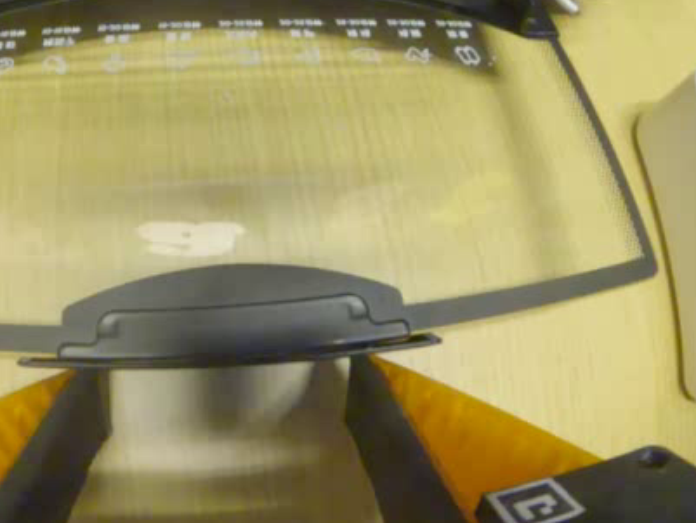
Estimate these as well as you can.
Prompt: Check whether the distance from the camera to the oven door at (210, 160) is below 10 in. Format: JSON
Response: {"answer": true}

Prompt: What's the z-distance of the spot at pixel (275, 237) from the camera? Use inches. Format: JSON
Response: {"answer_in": 7.2}

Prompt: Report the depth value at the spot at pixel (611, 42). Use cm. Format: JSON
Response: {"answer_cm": 25.1}

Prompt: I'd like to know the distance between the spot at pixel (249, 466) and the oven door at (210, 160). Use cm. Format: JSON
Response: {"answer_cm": 11.8}

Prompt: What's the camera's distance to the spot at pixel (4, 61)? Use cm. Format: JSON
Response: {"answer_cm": 16.8}

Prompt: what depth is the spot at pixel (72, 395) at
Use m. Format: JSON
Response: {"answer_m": 0.129}

